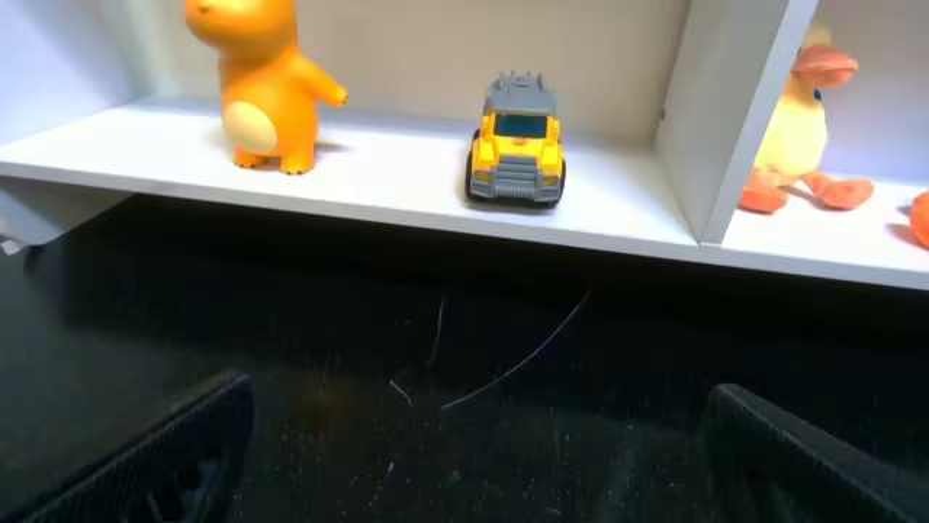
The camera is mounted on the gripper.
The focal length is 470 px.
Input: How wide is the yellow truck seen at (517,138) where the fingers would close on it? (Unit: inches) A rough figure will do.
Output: 2 in
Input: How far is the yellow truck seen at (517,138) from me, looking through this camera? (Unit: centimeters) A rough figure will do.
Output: 29 cm
